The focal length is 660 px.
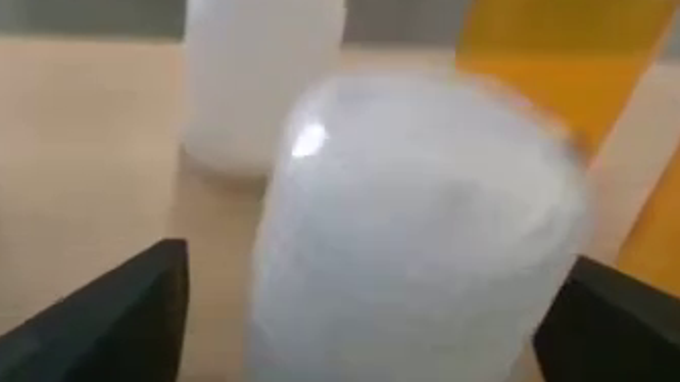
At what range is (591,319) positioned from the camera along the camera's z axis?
0.290ft

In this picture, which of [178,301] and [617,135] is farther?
[617,135]

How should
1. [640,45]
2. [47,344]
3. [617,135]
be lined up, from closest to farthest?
[47,344]
[640,45]
[617,135]

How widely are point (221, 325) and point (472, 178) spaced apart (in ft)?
0.229

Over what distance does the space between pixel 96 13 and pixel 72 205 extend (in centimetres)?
199.2

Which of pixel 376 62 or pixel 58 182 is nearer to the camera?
pixel 58 182

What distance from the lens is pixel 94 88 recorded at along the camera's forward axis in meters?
0.169

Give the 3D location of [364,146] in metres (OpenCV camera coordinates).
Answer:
(0.002, -0.005, 0.072)

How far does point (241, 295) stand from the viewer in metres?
0.130

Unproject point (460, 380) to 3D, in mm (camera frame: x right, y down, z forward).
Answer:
(13, 20, 72)

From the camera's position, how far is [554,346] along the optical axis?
9.9cm

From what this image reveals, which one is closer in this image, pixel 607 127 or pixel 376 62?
pixel 607 127

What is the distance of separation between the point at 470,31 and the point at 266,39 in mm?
50

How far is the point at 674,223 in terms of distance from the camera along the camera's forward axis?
107mm

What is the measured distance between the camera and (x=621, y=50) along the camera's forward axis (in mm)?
133

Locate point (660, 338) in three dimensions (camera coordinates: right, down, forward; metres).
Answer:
(0.035, 0.016, 0.076)

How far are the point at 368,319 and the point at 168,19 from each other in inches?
81.01

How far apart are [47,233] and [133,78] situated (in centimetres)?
5.9

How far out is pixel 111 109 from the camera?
0.538 feet

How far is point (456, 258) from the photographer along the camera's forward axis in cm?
6.5

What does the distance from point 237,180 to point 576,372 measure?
8.6 centimetres

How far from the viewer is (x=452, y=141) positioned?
0.074 m

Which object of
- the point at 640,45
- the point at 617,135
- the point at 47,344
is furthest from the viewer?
the point at 617,135
